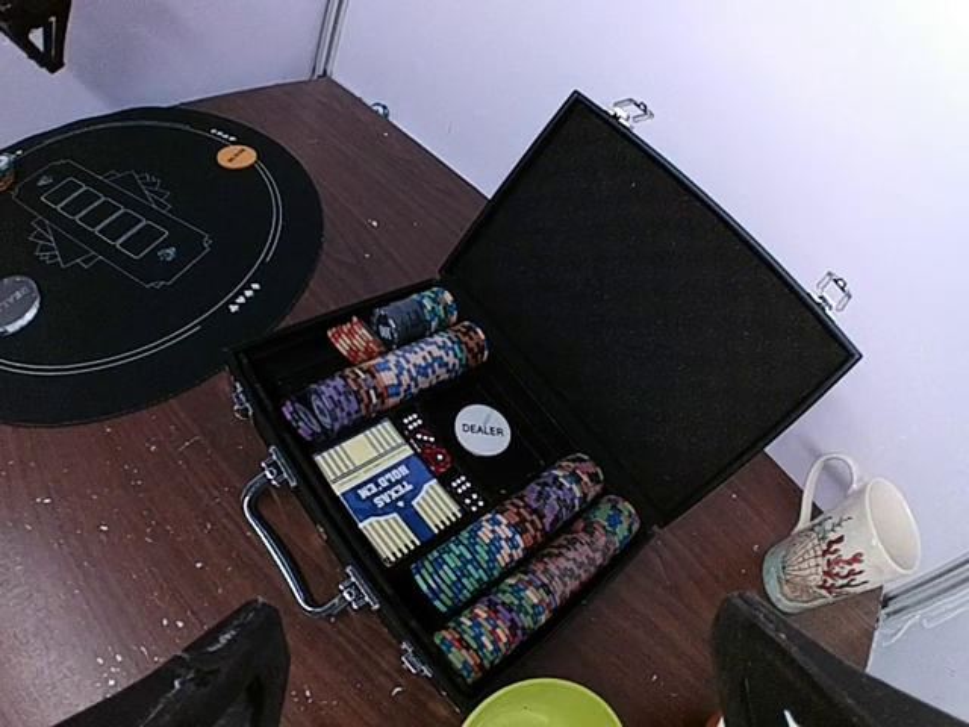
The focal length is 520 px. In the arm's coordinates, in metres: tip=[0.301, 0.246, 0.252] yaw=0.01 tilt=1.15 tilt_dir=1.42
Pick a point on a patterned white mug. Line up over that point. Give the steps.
Patterned white mug: at (859, 546)
Where the gripper would land: (363, 691)
Offset right in the image ~ 0.360 m
Offset up in the image ~ 0.077 m
Image right, in the arm's axes = (cos(yaw), sin(yaw)) = (cos(0.01), sin(0.01)) = (1.000, 0.010)
Image up, in the arm's axes = (-sin(yaw), cos(yaw)) = (-0.010, 1.000)
Move = offset right * image right + offset up * image up = 0.360 * (1.000, 0.010) + 0.077 * (-0.010, 1.000) = (0.359, 0.081) m
Goal = tip + move = (0.301, 0.246) + (0.359, 0.081) = (0.660, 0.327) m
Length of the move = sqrt(0.359**2 + 0.081**2) = 0.368 m
Already lined up (within 0.02 m)? 0.368 >= 0.02, so no
